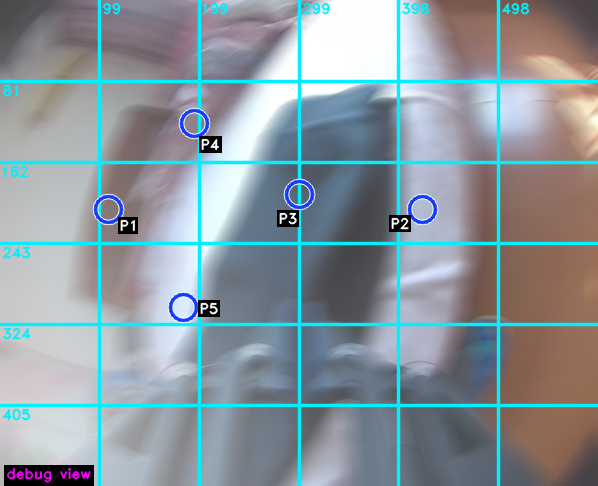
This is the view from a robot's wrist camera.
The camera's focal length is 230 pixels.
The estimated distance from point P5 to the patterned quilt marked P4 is 55 centimetres.
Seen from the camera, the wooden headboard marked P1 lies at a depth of 142 centimetres.
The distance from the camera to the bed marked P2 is 11 centimetres.
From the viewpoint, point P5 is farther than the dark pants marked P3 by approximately 22 centimetres.
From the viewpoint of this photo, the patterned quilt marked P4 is 59 centimetres away.
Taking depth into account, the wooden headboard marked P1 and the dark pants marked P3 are 204 centimetres apart.
